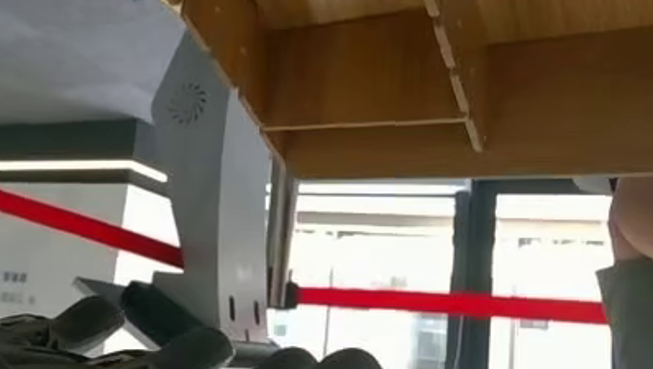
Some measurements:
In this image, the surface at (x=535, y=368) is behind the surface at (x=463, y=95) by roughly 10.3 feet.
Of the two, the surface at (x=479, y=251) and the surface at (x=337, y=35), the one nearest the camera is the surface at (x=337, y=35).
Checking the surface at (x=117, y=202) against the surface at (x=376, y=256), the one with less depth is the surface at (x=117, y=202).
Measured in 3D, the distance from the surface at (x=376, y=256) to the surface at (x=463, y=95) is 11.6 feet.
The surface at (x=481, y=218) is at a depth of 12.0 feet.
